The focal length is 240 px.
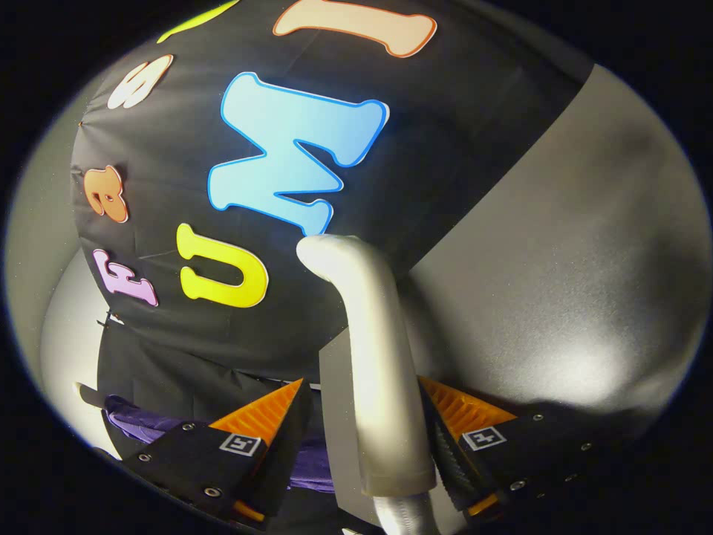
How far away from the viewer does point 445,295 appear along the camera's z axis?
0.176 m

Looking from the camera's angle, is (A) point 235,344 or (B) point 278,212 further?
(A) point 235,344

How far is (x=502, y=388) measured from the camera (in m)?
0.104

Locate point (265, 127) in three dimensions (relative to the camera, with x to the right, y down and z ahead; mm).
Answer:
(-171, -305, 364)

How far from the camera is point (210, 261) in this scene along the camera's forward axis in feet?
1.991

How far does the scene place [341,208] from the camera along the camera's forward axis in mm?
504

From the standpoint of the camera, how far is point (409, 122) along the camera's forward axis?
36.4 cm

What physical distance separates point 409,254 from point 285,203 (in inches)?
12.73

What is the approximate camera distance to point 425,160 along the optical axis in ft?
1.384

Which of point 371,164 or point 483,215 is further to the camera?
point 371,164

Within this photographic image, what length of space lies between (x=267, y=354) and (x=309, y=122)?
964mm

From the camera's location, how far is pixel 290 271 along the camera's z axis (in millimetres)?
635

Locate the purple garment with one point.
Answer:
[145, 425]

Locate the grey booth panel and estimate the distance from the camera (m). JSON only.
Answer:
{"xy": [564, 245], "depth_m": 0.096}

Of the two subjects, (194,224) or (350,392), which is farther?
(194,224)

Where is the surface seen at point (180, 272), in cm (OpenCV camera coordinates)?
(-56.0, 1.1, 63.1)

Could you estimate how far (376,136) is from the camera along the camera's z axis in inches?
15.27

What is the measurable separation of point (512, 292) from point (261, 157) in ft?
1.591

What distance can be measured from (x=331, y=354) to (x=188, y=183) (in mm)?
527
